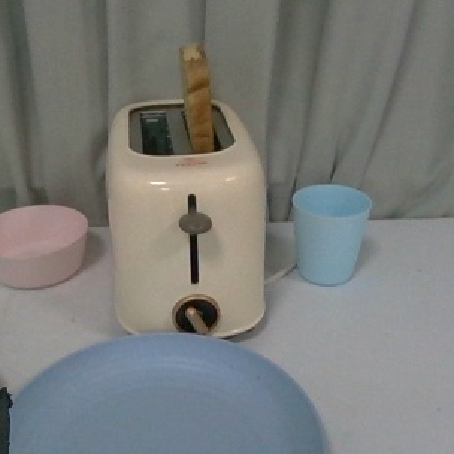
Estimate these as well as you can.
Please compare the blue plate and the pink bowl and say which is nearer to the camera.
the blue plate
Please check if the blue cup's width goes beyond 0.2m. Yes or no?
no
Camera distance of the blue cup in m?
0.562m
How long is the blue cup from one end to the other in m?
0.107m
